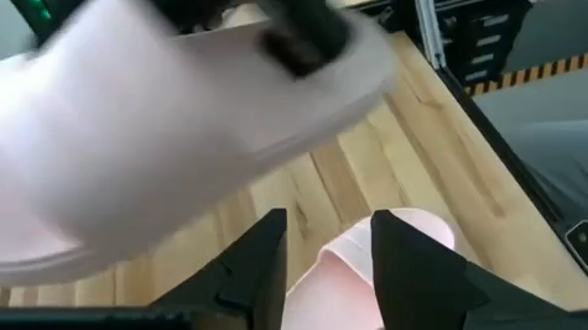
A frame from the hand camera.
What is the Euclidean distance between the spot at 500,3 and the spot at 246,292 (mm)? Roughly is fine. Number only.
782
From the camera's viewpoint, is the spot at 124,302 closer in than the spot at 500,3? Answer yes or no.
Yes.
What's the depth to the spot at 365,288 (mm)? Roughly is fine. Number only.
403
